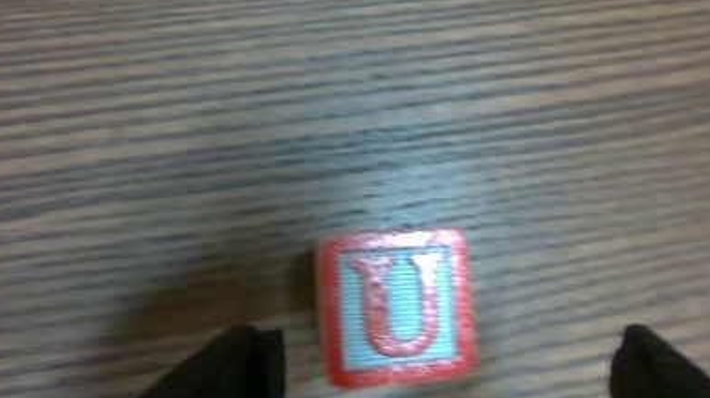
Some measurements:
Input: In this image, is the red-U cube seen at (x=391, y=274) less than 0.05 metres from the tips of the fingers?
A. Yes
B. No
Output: A. Yes
